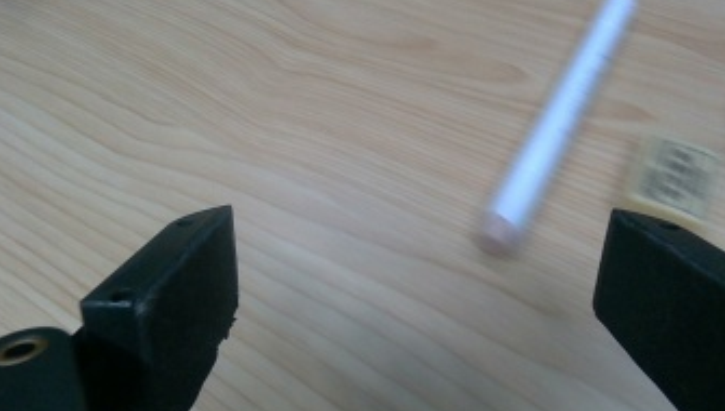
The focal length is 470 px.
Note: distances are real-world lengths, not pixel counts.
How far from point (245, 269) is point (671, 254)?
0.378 feet

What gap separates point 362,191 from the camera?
165mm

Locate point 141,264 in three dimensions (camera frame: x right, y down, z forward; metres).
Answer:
(-0.034, 0.009, 0.072)

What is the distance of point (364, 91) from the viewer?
194 mm

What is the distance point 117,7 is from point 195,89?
8.5 centimetres

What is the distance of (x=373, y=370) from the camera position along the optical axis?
129 millimetres

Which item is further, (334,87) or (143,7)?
(143,7)

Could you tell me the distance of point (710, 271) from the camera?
6.9cm

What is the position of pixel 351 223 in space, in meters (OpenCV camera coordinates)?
(-0.004, 0.006, 0.157)

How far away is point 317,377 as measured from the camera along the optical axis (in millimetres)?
129

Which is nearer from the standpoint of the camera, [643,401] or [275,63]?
[643,401]

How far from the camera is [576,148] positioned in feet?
0.559

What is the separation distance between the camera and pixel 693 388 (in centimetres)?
7.2

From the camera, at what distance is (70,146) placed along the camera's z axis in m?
0.186

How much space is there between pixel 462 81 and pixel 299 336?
0.122m

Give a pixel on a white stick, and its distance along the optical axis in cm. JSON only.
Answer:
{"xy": [559, 117], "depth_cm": 16.5}

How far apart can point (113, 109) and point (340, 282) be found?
0.415 feet

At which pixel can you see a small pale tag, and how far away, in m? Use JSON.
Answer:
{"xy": [678, 174], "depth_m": 0.146}

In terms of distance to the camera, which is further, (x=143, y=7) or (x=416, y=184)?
(x=143, y=7)
